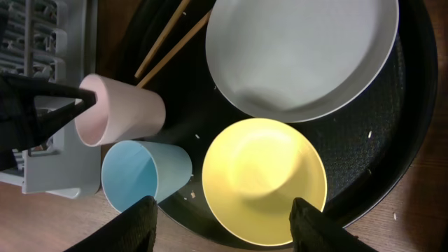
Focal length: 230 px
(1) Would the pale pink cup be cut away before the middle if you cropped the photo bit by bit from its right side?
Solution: no
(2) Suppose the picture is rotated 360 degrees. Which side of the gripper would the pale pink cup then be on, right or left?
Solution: left
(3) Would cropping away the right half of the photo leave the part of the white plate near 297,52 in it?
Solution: no
